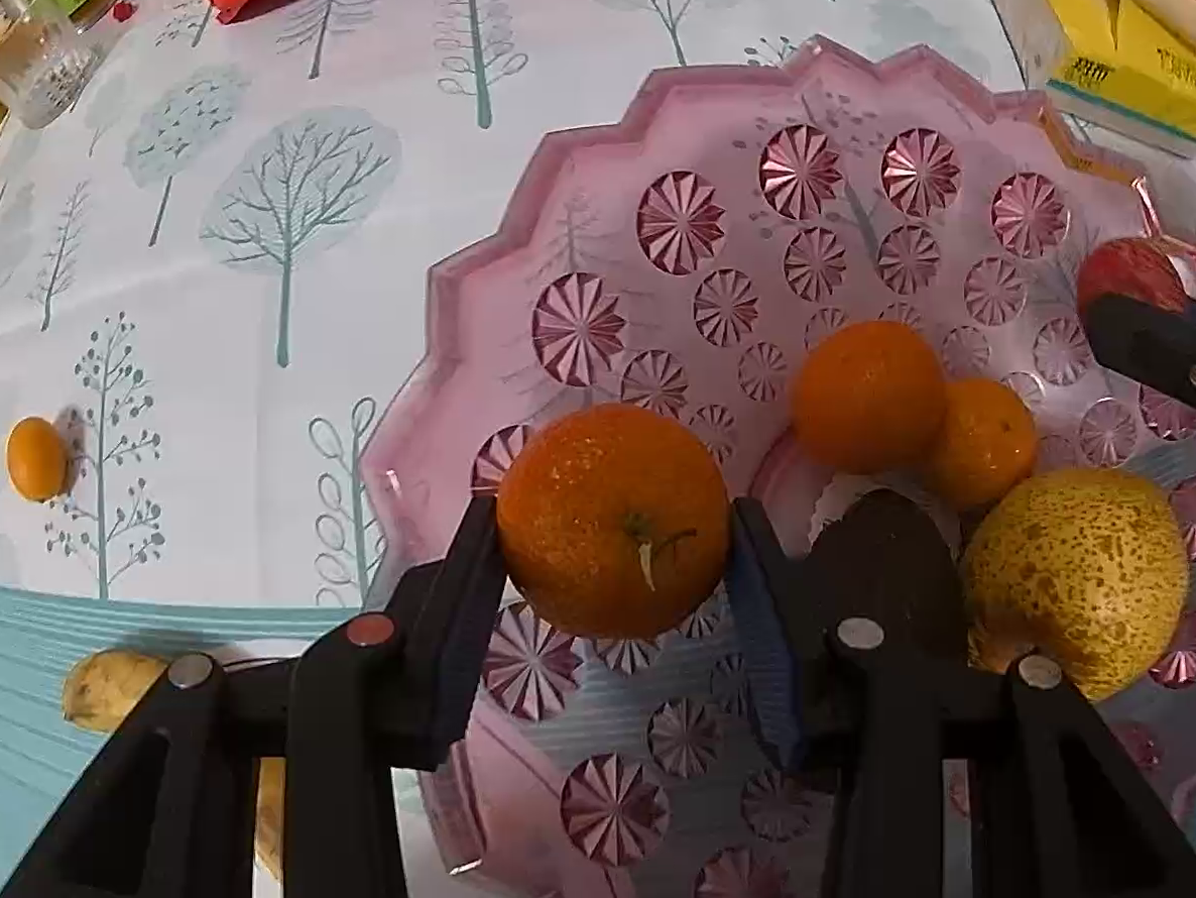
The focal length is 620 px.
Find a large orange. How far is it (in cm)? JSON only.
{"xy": [615, 520], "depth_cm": 9.7}
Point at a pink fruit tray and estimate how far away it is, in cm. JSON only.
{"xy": [711, 149], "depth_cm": 16.8}
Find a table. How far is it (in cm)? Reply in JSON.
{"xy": [207, 240], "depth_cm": 23.2}
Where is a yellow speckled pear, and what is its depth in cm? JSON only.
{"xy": [1079, 578], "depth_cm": 10.4}
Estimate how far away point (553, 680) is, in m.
0.13
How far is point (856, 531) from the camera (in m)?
0.14
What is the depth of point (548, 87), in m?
0.25
